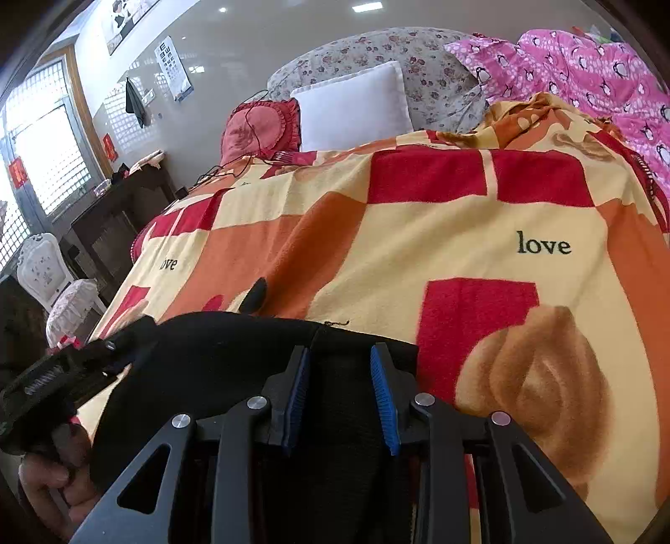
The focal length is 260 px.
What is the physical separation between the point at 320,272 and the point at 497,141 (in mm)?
524

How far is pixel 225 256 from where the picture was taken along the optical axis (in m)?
0.28

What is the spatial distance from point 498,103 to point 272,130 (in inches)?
27.48

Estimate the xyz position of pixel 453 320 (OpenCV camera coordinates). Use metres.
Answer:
(0.070, 0.021, 0.147)

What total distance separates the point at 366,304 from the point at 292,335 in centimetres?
6.6

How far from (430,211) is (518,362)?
15.0cm

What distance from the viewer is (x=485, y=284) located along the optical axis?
6.15 inches

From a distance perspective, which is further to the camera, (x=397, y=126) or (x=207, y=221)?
(x=397, y=126)

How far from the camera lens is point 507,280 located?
0.500 feet

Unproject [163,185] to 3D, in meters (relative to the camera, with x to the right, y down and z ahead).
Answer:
(-1.320, -0.760, 1.485)

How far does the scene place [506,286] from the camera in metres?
0.15

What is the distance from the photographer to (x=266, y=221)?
0.28 metres

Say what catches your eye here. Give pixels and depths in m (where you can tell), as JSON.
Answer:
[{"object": "bed blanket", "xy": [418, 250], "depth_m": 0.195}, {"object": "window", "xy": [45, 163]}]

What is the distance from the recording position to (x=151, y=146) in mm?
1337

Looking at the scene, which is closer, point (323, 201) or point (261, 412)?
point (261, 412)

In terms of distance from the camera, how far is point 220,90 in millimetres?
1006

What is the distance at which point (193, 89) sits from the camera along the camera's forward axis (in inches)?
39.64

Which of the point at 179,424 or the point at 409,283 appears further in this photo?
the point at 409,283
